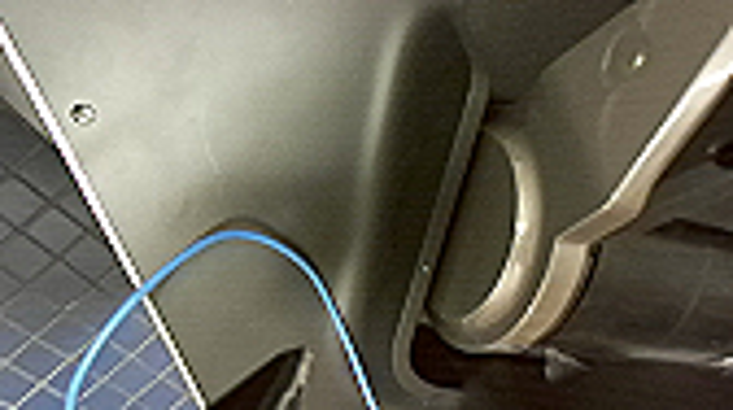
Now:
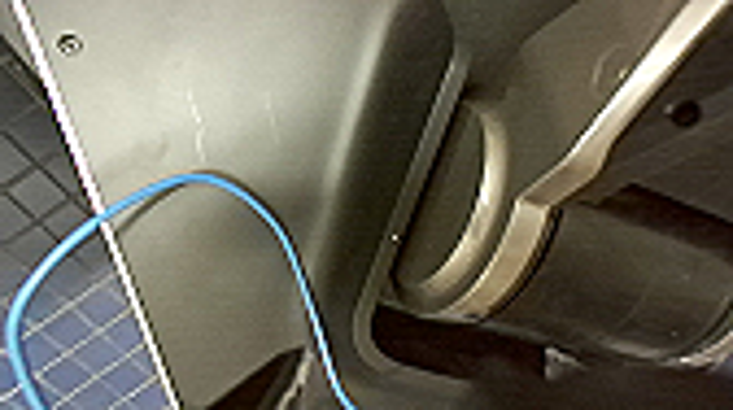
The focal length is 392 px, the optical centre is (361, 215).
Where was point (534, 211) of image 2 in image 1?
[573, 250]
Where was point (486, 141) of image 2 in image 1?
[515, 171]
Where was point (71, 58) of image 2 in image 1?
[86, 128]
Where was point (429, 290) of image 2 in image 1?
[471, 324]
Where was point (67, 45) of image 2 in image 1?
[80, 115]
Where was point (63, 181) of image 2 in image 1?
[78, 216]
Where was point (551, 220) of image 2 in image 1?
[591, 256]
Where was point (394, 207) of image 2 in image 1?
[424, 239]
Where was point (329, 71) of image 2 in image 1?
[344, 105]
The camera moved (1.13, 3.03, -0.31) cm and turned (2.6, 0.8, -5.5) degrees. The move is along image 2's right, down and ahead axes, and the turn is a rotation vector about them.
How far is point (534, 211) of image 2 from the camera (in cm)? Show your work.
Match in image 1: (573, 250)
Lens distortion: small
With the camera's turn undone = (573, 250) rotated by (-2.6, -0.8, 5.5) degrees = (562, 288)
Disparity in y = 288 - 211 = 77 px
Pixels from centre = 288 - 215 = 73 px
Depth = (focal length × move down - pixels from centre × move ahead) / disparity = (392 × 3.03 - 73 × (-0.31)) / 77 = (1187.76 - (-22.63)) / 77 = 1210.39 / 77 = 15.7 cm
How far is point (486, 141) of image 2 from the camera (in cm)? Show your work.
Match in image 1: (515, 171)
Lens distortion: small
With the camera's turn undone = (515, 171) rotated by (-2.6, -0.8, 5.5) degrees = (511, 204)
Disparity in y = 204 - 141 = 63 px
Pixels from centre = 204 - 215 = -11 px
Depth = (focal length × move down - pixels from centre × move ahead) / disparity = (392 × 3.03 - (-11) × (-0.31)) / 63 = (1187.76 - 3.41) / 63 = 1184.35 / 63 = 18.8 cm
